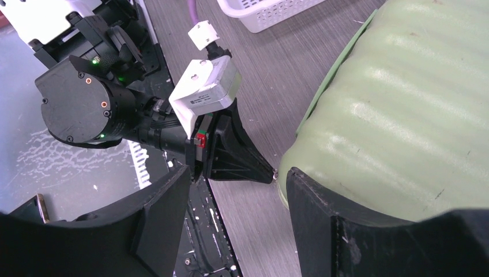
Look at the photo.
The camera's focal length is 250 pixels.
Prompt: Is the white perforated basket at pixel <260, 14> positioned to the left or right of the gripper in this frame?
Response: right

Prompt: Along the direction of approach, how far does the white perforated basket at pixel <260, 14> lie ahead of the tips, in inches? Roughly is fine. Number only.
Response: 14

